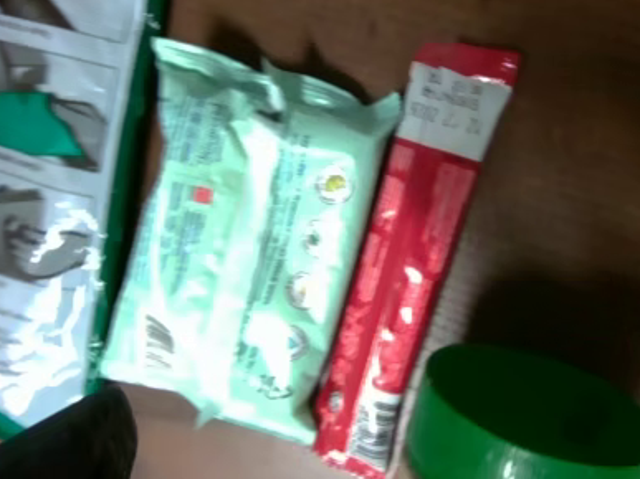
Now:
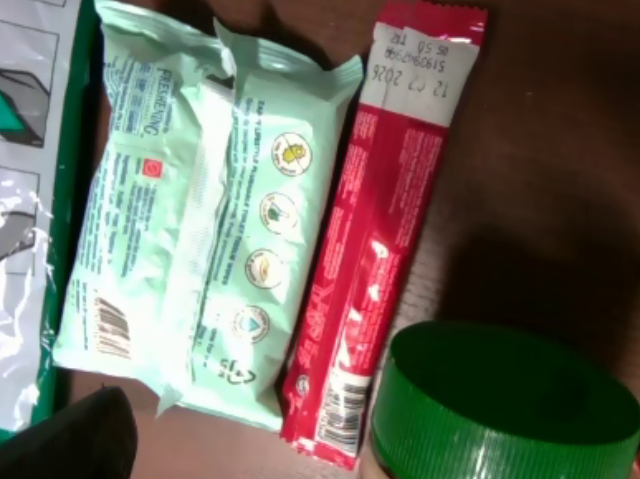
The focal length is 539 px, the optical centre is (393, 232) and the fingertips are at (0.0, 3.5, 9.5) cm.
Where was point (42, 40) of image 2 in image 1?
[101, 73]
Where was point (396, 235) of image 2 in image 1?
[429, 261]
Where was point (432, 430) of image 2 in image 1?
[466, 447]
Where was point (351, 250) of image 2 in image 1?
[386, 274]
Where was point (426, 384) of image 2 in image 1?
[460, 405]
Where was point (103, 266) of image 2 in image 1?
[153, 285]
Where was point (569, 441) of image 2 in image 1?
[595, 463]
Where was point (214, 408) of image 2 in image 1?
[249, 422]
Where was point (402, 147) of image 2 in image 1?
[437, 180]
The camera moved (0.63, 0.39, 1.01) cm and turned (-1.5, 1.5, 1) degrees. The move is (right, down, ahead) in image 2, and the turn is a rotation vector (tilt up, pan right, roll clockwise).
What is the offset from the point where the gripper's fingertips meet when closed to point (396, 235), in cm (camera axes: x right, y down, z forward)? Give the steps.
In image 1: (429, 261)
Lens distortion: small, but there's too little parallax to triangulate reliably
Estimated depth ≈ 16.4 cm
Right of the camera = (x - centre x) · depth / focal length = (396 - 393) · 16.4 / 539 = 0.1 cm
Down from the camera = (y - centre y) · depth / focal length = (235 - 232) · 16.4 / 539 = 0.1 cm
Offset = (right, down, depth) - fingertips = (0.1, 0.1, 16.4) - (0.0, 3.5, 9.5) = (0.1, -3.4, 6.9) cm
If I closed now, would that point be between the fingertips? no
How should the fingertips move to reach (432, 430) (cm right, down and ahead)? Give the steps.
In image 1: (466, 447)
Lens distortion: small
Corrected for the turn = (466, 447) rotated by (1.5, -1.5, -1) degrees = (455, 429)
Disparity in x = 455 - 432 = 23 px
Pixels from centre = 455 - 393 = 62 px
Depth = (focal length · move right - pixels from centre · move ahead) / disparity = (539 · 0.63 - 62 · 1.01) / 23 = (339.57 - 62.62) / 23 = 276.95 / 23 = 12.0 cm
Right of the camera = (x - centre x) · depth / focal length = (432 - 393) · 12.0 / 539 = 0.9 cm
Down from the camera = (y - centre y) · depth / focal length = (430 - 232) · 12.0 / 539 = 4.4 cm
Offset = (right, down, depth) - fingertips = (0.9, 4.4, 12.0) - (0.0, 3.5, 9.5) = (0.9, 0.9, 2.5) cm
If I closed now, would that point be between the fingertips? no
